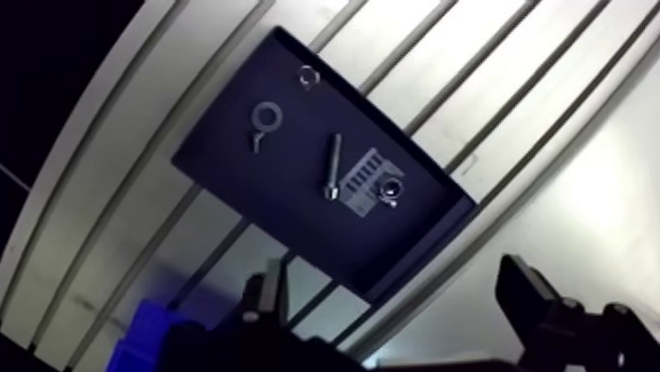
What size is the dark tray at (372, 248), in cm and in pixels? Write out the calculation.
Physical span ≈ 21.4 cm
Opposite edges: (222, 91), (430, 258)
Span in the image = √((430 − 222)² + (258 − 91)²) = 267 px
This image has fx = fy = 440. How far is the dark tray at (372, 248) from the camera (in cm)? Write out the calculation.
Depth = focal length × physical span ÷ span in the image = 440 × 21.4 ÷ 267 = 35.3 cm
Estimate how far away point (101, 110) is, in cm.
31.8
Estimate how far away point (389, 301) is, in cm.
41.4
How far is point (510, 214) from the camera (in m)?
0.377
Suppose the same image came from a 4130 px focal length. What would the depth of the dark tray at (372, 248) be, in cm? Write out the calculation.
Depth = focal length × physical span ÷ span in the image = 4130 × 21.4 ÷ 267 = 331.0 cm
